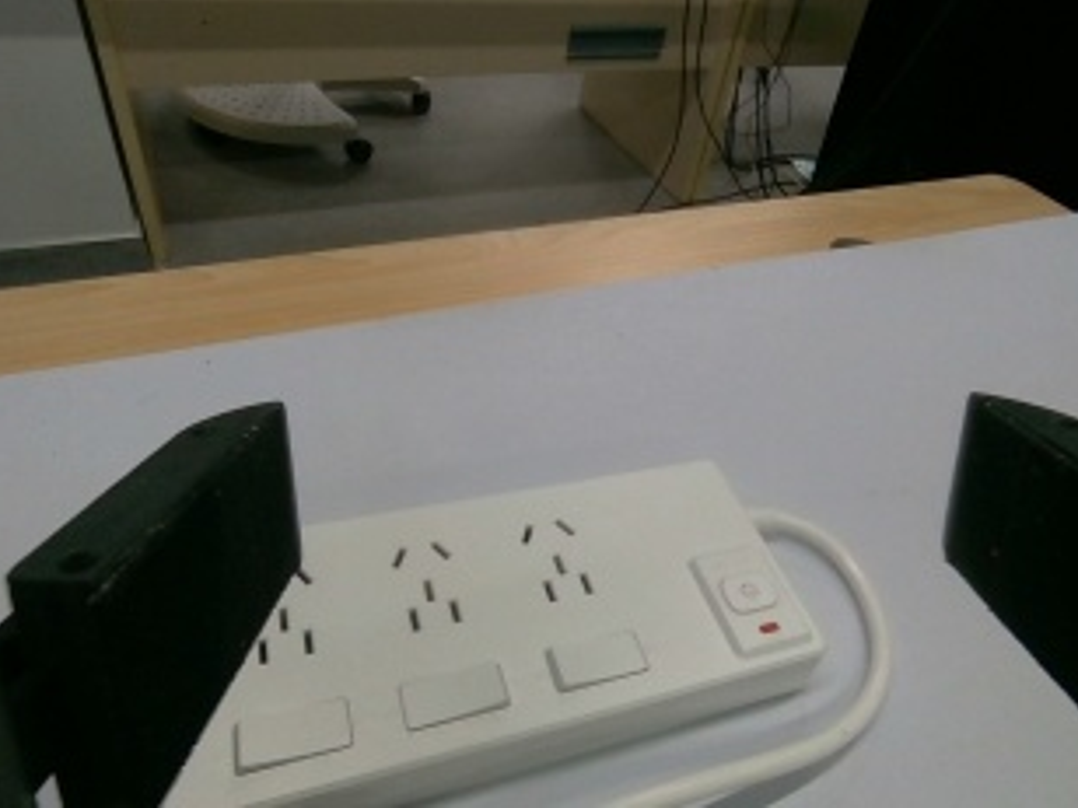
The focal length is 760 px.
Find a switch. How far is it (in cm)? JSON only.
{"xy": [453, 694], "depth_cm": 21.5}
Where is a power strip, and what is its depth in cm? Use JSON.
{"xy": [509, 631], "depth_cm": 23.3}
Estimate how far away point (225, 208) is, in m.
1.538
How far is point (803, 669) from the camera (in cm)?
24.6
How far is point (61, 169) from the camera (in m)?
1.224
